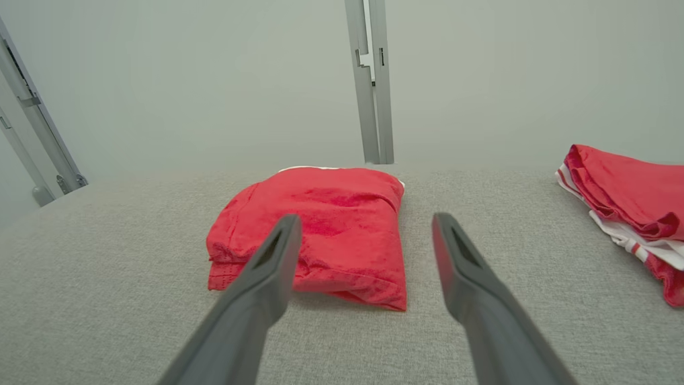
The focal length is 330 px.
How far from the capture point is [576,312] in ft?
0.722

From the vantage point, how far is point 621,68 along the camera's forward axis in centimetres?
59.5

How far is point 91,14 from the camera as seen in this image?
0.848 metres

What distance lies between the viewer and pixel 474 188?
386mm

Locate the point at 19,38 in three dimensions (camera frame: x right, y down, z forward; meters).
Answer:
(-0.932, -0.445, 0.944)

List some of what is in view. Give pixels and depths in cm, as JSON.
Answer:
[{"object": "jersey", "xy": [670, 216], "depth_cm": 22.5}, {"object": "garment", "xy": [321, 230], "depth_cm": 27.7}]

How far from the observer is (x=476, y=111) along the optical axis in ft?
2.309

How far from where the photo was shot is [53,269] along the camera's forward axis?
1.190 feet

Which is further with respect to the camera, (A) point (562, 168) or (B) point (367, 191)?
(A) point (562, 168)

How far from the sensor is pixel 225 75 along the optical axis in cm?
83.1

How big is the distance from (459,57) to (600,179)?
440 millimetres

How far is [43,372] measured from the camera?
0.823ft

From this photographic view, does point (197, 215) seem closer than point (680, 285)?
No

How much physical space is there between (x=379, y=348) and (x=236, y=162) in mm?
817

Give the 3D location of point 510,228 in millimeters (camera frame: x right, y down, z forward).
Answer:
(161, 34, 308)

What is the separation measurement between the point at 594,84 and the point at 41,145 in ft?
4.991

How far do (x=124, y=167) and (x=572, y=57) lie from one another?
123.7 centimetres

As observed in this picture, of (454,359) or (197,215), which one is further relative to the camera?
(197,215)
